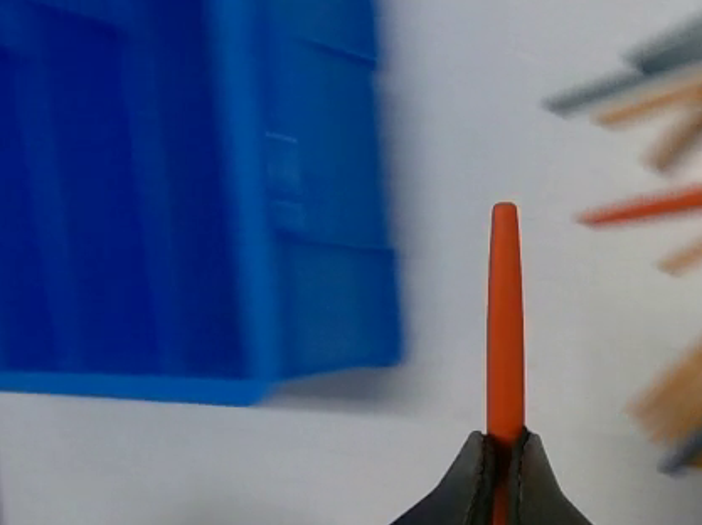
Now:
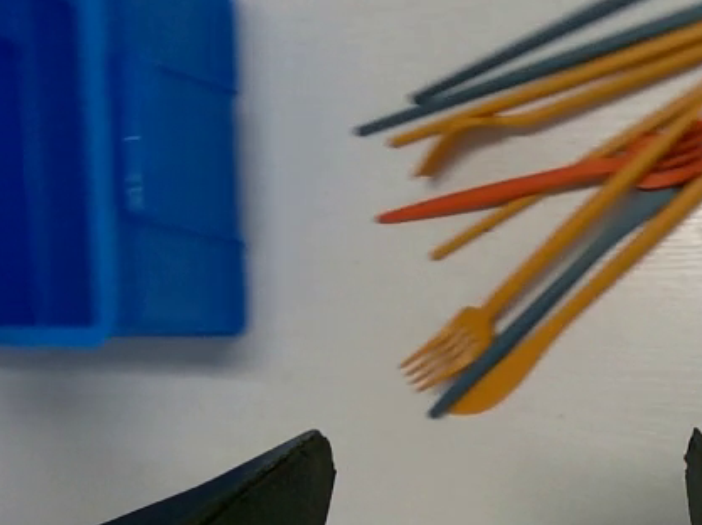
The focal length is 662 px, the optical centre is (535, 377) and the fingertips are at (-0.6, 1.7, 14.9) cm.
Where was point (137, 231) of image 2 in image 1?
[291, 255]
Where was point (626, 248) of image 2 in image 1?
out of view
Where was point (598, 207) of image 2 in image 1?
out of view
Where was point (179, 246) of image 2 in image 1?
[327, 265]
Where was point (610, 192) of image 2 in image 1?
out of view
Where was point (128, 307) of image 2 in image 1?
[289, 352]
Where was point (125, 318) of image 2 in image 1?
[286, 367]
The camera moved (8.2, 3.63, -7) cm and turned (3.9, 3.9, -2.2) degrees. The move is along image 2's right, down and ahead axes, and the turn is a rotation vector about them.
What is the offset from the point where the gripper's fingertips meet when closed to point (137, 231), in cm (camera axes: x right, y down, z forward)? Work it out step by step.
In image 1: (291, 255)
Lens distortion: small
Without the rotation = (291, 255) rotated by (-3.9, -3.9, 2.2) degrees = (246, 288)
Shift in x = 246 - 137 = 109 px
Pixels from centre = 246 - 535 = -289 px
Depth = (focal length * move right - pixels from centre * move ahead) / shift = (662 * 8.2 - (-289) * (-7)) / 109 = (5428.4 - 2023) / 109 = 3405.4 / 109 = 31.2 cm
Right of the camera ~ -19.0 cm
Down from the camera ~ -7.0 cm
Offset = (right, down, depth) - fingertips = (-19.0, -7.0, 31.2) - (-0.6, 1.7, 14.9) = (-18.4, -8.7, 16.3) cm
Would the fingertips close on that exact spot? no
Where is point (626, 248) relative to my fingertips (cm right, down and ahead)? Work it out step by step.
In image 1: out of view, so can't triangulate
Estimated depth ~ 27.9 cm
Right of the camera = (x - centre x) * depth / focal length = (626 - 535) * 27.9 / 662 = 3.8 cm
Down from the camera = (y - centre y) * depth / focal length = (248 - 377) * 27.9 / 662 = -5.4 cm
Offset = (right, down, depth) - fingertips = (3.8, -5.4, 27.9) - (-0.6, 1.7, 14.9) = (4.4, -7.1, 13.0) cm
Would the fingertips close on that exact spot? no
